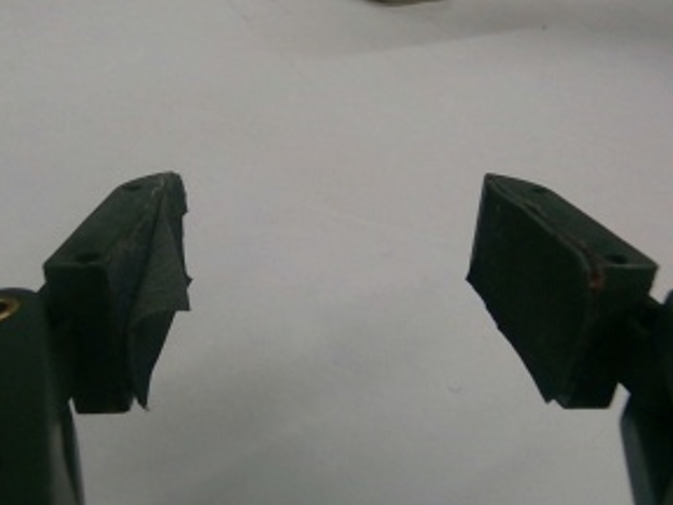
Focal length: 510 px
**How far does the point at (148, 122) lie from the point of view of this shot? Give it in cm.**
Roughly 21.2 cm.

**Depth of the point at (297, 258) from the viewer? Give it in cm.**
Roughly 18.0 cm.

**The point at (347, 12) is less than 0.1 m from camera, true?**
No.

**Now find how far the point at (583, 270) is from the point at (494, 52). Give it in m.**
Roughly 0.274 m.

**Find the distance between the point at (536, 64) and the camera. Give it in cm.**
Roughly 31.7 cm.

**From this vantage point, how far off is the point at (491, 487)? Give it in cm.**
Roughly 14.3 cm.

